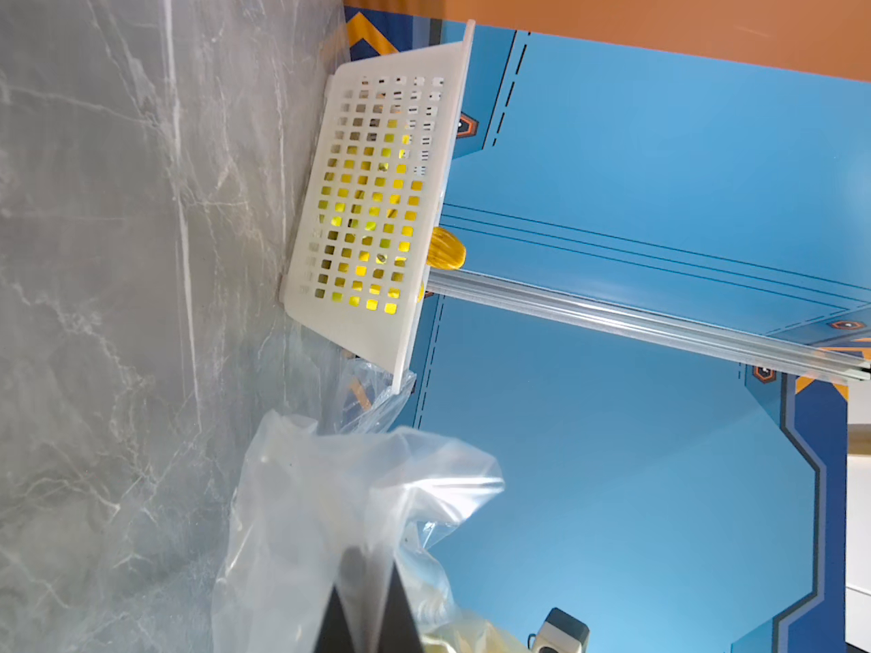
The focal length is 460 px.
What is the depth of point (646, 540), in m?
0.839
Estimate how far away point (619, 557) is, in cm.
83.7
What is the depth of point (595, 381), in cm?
91.0
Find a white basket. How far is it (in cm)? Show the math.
Position in the image: (354, 280)
Edge pixels: (342, 346), (404, 52)
Span in pixels = √((404 - 342)² + (346 - 52)²) = 300 px
Actual span ≈ 21.2 cm
Depth = focal length · actual span / span in pixels = 460 · 21.2 / 300 = 32.5 cm
